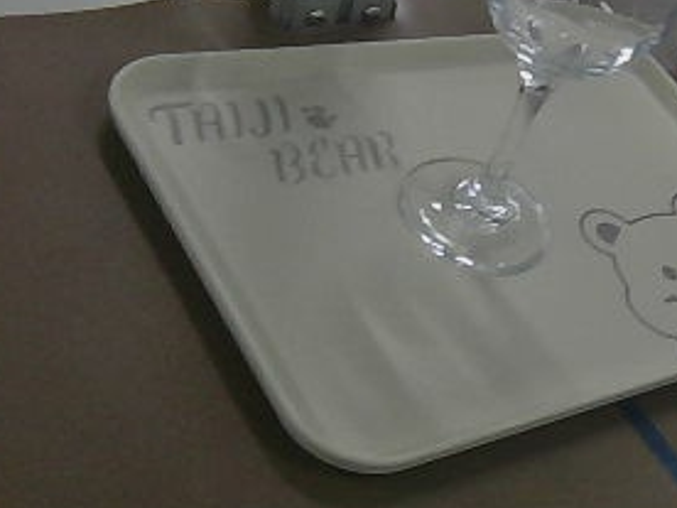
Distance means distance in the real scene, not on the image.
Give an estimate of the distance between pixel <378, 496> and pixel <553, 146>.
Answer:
230 millimetres
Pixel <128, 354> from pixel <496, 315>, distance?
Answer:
148 millimetres
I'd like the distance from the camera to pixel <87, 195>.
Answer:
466 millimetres
